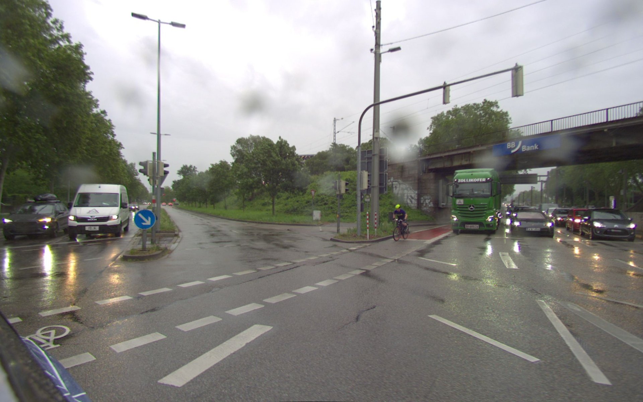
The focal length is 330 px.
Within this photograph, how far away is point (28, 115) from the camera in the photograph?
1070 inches

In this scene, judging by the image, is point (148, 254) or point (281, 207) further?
point (281, 207)

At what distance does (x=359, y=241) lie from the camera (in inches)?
563

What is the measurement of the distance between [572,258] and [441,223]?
19844 millimetres

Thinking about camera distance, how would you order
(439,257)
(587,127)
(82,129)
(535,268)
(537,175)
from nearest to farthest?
(535,268), (439,257), (587,127), (82,129), (537,175)

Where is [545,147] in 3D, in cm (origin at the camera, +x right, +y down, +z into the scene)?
(1589, -356, 2318)

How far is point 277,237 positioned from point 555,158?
949 inches

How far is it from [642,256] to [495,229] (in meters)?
8.23

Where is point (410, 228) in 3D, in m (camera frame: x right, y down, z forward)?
(4.40, 1.30, 15.64)

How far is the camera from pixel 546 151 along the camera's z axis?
2431 centimetres

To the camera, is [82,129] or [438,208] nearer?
[82,129]

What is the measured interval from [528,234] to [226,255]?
52.0 feet

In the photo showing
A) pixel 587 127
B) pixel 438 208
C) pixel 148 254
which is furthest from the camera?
pixel 438 208

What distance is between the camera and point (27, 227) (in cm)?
1484

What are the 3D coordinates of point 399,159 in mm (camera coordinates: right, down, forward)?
(9582, -4581, 38798)

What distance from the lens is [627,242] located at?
49.8 feet

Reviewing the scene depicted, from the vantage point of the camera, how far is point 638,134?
19671 millimetres

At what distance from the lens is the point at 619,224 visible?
15533mm

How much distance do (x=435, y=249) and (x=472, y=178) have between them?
361 inches

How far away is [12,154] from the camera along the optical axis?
31.3 meters

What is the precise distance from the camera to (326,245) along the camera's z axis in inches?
543

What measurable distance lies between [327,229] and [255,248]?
12426mm

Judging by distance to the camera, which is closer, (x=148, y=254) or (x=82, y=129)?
(x=148, y=254)
